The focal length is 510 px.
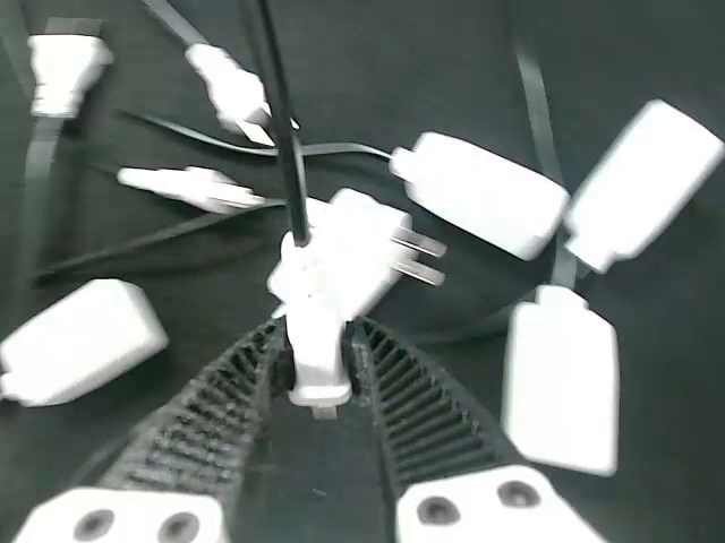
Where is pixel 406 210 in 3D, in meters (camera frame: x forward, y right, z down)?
(0.207, 0.020, -0.021)

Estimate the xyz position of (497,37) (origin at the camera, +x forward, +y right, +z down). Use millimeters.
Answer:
(220, 60, -97)

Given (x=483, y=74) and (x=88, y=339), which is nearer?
(x=88, y=339)

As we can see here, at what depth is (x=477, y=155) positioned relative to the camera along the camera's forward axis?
0.594 feet

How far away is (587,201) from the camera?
0.180 metres

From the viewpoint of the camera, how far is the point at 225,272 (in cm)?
20.9

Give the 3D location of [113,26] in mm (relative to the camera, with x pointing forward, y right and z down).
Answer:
(246, -115, -113)

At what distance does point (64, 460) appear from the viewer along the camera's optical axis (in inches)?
7.78

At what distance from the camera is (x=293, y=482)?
187 mm

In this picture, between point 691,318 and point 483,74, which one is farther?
point 483,74

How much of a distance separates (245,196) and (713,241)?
175 millimetres

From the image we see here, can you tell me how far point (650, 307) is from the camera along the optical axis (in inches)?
7.37

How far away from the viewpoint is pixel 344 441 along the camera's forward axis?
188mm

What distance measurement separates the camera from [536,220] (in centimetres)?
17.4

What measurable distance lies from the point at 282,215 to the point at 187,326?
0.192 ft

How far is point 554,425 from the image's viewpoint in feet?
0.527

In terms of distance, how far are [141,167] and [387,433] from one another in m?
0.181

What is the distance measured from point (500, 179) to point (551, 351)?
6.0 centimetres

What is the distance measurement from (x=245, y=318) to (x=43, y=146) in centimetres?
12.7

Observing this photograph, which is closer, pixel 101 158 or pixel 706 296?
pixel 706 296

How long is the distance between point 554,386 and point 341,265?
3.16 inches
